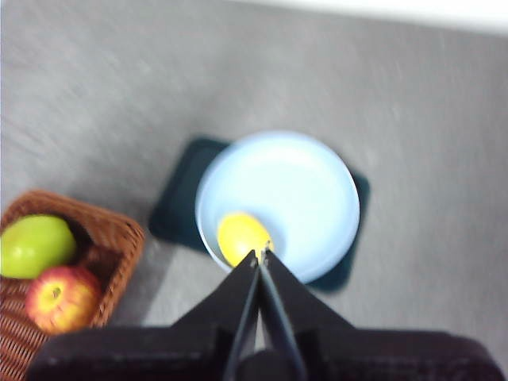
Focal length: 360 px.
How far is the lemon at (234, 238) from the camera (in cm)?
41.1
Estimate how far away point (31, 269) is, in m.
0.401
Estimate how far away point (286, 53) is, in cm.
58.7
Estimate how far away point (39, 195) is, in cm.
44.7
